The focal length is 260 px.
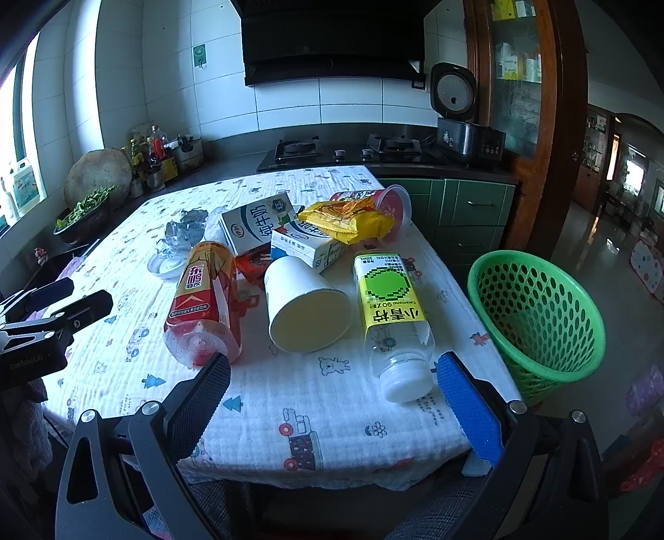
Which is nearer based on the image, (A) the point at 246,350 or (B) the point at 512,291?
(A) the point at 246,350

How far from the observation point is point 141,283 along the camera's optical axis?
33.2 centimetres

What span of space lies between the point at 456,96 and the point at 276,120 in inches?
36.45

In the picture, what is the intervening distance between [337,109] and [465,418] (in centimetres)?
139.4

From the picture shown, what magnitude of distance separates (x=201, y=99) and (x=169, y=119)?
219 millimetres

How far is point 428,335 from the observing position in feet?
0.663

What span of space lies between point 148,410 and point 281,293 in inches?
6.11

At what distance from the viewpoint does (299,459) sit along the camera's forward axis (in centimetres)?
15.6

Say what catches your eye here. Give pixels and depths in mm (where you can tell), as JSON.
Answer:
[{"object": "green basket", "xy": [535, 315], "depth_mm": 395}, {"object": "red-and-yellow drink bottle", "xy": [203, 299], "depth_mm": 200}, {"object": "yellow snack bag", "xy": [344, 219], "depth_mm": 273}, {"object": "rice cooker", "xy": [461, 121]}, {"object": "gas hob", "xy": [348, 150]}, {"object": "white paper cup", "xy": [302, 307], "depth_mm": 203}]

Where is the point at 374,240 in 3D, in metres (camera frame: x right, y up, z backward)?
(0.067, 0.065, -0.385)

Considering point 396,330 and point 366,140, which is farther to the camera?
point 366,140

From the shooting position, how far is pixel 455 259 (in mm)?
1108

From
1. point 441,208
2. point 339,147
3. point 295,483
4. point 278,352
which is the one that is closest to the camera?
point 295,483

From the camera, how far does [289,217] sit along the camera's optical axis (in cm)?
36.8

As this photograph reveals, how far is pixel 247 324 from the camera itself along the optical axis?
0.868 feet

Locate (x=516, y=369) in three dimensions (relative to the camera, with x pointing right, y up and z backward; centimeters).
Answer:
(22.4, -10.4, -23.7)

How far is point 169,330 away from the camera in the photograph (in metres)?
0.178

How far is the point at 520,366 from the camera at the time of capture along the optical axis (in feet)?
0.751
